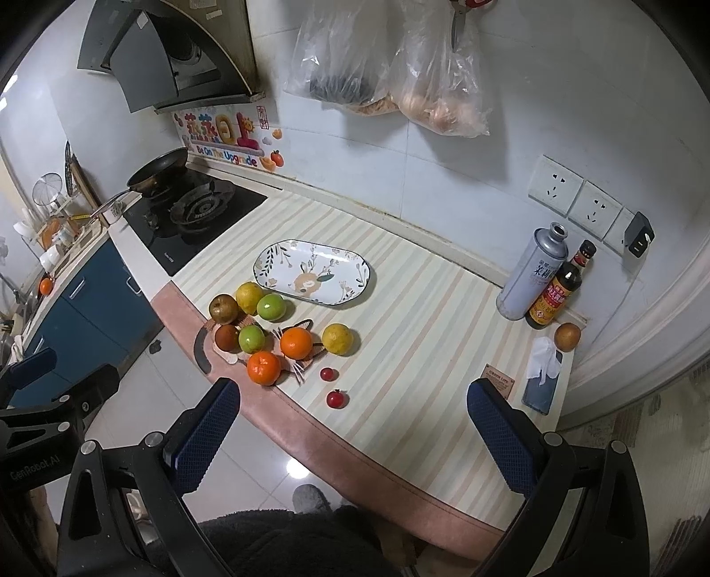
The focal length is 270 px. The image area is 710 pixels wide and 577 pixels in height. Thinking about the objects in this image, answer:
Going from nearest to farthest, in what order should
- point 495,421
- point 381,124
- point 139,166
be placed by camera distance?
point 495,421 < point 381,124 < point 139,166

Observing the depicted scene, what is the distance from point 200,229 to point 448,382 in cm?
80.5

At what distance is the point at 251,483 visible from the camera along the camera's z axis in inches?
38.89

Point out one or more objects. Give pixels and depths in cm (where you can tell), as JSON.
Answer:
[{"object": "spray can", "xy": [533, 275], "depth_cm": 43.3}, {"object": "empty floral oval plate", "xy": [355, 266], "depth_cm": 62.5}, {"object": "small card", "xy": [499, 383]}]

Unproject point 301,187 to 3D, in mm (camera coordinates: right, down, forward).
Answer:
(-161, -357, 792)

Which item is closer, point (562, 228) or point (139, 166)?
point (562, 228)

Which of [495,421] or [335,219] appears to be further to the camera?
[335,219]

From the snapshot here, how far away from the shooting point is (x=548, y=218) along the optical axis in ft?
1.35

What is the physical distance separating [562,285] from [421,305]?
1.000 ft

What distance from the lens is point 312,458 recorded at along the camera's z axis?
0.41 m

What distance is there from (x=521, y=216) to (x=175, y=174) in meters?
1.19

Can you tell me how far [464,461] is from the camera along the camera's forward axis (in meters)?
0.39

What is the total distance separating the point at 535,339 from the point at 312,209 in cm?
69.1

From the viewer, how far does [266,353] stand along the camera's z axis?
0.48 meters

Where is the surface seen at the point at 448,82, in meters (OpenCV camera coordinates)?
(0.134, -0.307, 0.275)

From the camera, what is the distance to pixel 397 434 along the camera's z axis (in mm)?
432

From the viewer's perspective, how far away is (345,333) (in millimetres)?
499

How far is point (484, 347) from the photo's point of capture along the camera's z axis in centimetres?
51.7
